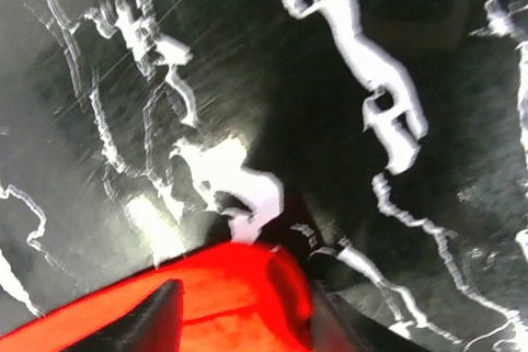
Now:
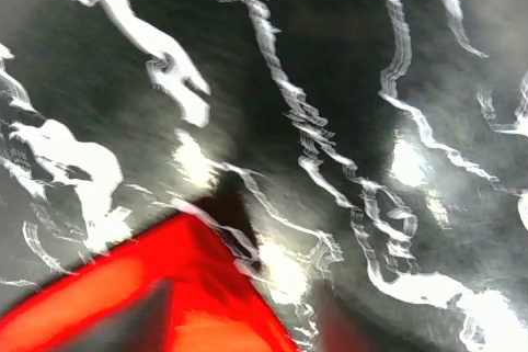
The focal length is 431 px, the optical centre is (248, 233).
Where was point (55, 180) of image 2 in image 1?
[208, 209]
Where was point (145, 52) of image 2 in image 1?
[362, 81]
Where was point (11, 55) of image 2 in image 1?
[195, 67]
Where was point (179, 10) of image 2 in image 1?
[419, 39]
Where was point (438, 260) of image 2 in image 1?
out of view
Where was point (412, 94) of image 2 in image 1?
out of view
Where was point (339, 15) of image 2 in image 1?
out of view
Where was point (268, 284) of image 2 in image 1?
out of view
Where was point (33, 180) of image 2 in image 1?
[182, 204]
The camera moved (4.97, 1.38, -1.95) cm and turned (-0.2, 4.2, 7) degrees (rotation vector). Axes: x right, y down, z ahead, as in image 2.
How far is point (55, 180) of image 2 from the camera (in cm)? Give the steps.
Same point in image 1: (208, 209)
Lens distortion: small
Corrected for the turn = (208, 209) rotated by (0.2, -4.2, -7) degrees = (173, 214)
Shift in x = 173 - 55 = 118 px
Pixels from centre = 173 - 248 = -75 px
Depth = (focal length × move right - pixels from centre × move ahead) / shift = (431 × 4.97 - (-75) × (-1.95)) / 118 = (2142.07 - 146.25) / 118 = 1995.82 / 118 = 16.9 cm
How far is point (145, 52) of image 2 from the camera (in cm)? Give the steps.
Same point in image 1: (362, 81)
Lens distortion: small
Corrected for the turn = (362, 81) rotated by (0.2, -4.2, -7) degrees = (310, 71)
Shift in x = 310 - 145 = 165 px
Pixels from centre = 310 - 248 = 62 px
Depth = (focal length × move right - pixels from centre × move ahead) / shift = (431 × 4.97 - 62 × (-1.95)) / 165 = (2142.07 - (-120.9)) / 165 = 2262.97 / 165 = 13.7 cm
